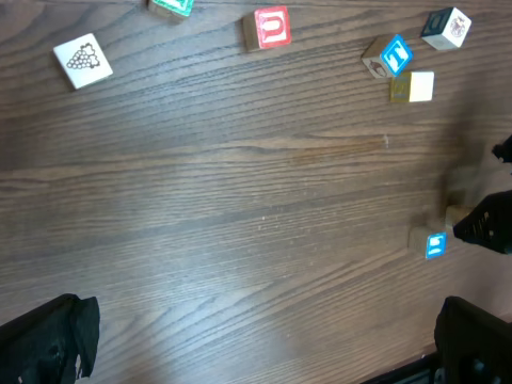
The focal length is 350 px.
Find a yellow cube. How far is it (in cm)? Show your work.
Position in the image: (412, 90)
Endpoints: (390, 86), (432, 86)
Size in pixels = 432 − 390 = 42 px
Physical size ≈ 4.2 cm
Distance = focal length × physical size ÷ size in pixels = 350 × 4.2 ÷ 42 = 35.0 cm
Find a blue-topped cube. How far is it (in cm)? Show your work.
Position in the image: (387, 54)
Endpoints: (373, 42), (401, 71)
Size in pixels = √((401 − 373)² + (71 − 42)²) = 40 px
Physical size ≈ 4.1 cm
Distance = focal length × physical size ÷ size in pixels = 350 × 4.1 ÷ 40 = 35.9 cm
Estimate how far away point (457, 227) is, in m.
0.44
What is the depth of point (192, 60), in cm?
30.5
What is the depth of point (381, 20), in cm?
36.0
